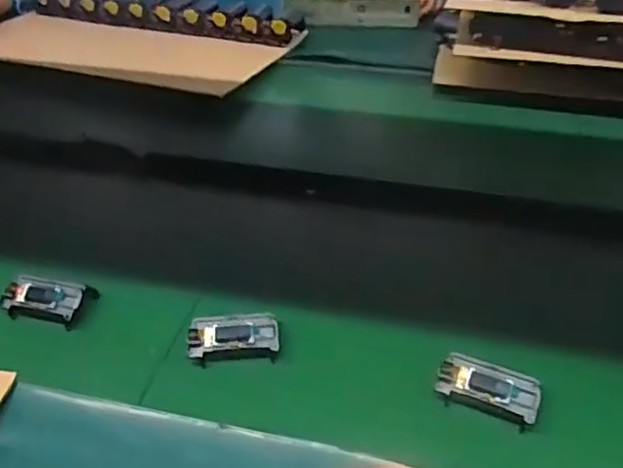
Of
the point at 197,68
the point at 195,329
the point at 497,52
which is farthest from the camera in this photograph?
the point at 197,68

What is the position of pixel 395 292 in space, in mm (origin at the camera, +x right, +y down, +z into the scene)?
(79, 55, 600)

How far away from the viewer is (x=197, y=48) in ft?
3.30

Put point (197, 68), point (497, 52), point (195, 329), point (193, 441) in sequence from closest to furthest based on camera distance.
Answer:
point (193, 441), point (195, 329), point (497, 52), point (197, 68)

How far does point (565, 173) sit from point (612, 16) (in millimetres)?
220

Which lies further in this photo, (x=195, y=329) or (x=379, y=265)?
(x=379, y=265)

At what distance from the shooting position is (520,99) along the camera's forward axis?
2.896 ft

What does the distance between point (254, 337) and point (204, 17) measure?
0.70m

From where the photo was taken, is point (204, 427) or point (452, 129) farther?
point (452, 129)

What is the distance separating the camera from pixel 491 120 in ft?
2.78

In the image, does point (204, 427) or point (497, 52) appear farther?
point (497, 52)

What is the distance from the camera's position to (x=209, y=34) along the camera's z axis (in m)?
1.05

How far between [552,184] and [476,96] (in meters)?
0.17

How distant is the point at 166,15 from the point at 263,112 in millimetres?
274

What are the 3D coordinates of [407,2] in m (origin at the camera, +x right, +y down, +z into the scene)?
(0.161, -0.388, 1.067)

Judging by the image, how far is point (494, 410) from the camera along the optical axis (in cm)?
45.5

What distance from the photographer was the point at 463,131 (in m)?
0.84

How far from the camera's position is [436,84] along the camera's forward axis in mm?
901

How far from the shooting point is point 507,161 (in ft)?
2.69

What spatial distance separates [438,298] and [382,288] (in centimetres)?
5.3

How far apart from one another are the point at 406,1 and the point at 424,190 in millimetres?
555

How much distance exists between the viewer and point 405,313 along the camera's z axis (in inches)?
23.37

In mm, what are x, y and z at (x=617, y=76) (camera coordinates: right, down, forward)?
(401, -207, 834)
